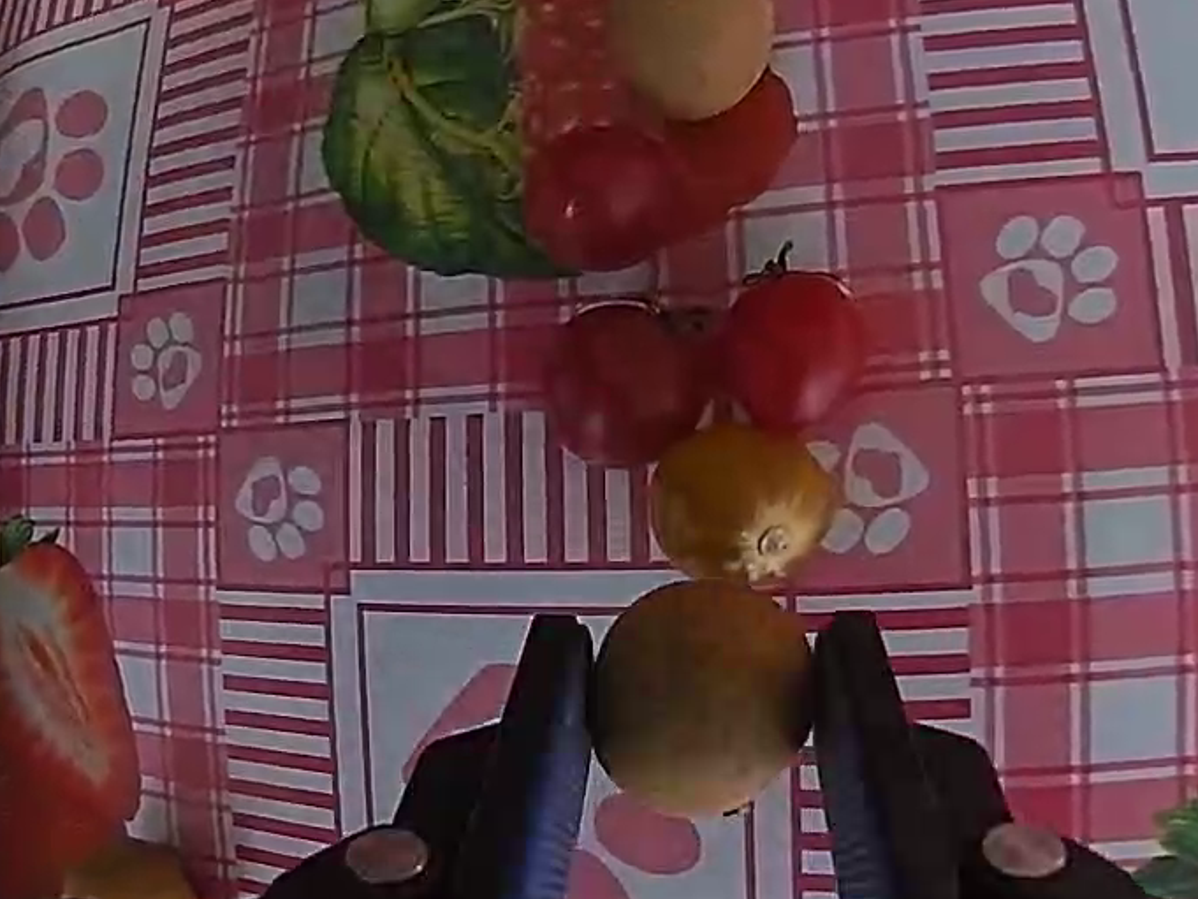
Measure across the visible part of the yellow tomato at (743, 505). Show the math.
Physical size ≈ 2.4 cm
Opposite edges: (652, 489), (832, 521)
Size in pixels = √((832 - 652)² + (521 - 489)²) = 183 px
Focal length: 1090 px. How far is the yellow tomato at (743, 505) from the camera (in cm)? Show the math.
Distance from the camera = focal length × physical size / size in pixels = 1090 × 2.4 / 183 = 14.3 cm
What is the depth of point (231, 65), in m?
0.196
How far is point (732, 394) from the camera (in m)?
0.144
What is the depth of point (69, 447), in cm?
19.4
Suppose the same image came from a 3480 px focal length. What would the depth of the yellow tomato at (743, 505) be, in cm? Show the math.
Distance from the camera = focal length × physical size / size in pixels = 3480 × 2.4 / 183 = 45.6 cm
